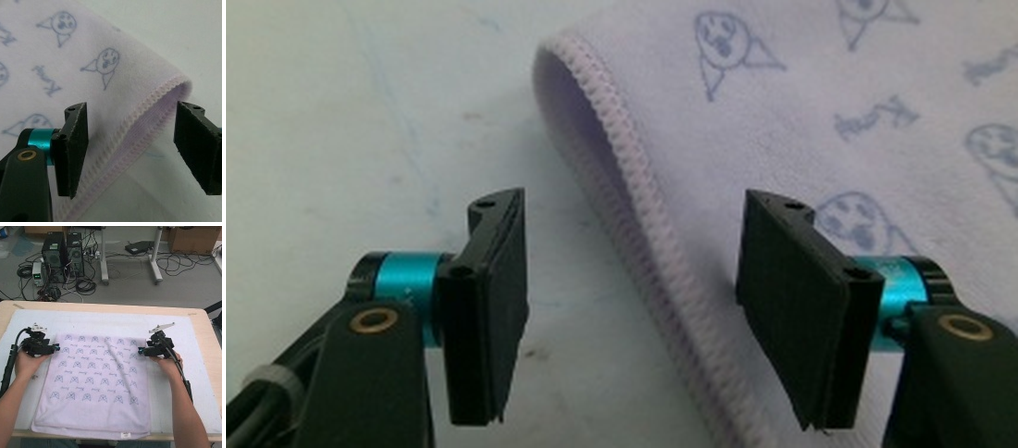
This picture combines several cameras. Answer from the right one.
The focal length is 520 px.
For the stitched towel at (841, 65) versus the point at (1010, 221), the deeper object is the stitched towel at (841, 65).
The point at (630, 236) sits 0.100 m from the camera.
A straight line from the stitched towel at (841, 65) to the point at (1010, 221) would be 0.059 m long.
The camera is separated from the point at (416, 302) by 0.073 m.
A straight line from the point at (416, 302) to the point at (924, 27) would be 0.174 m long.
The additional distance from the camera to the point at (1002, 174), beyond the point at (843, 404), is 0.061 m.
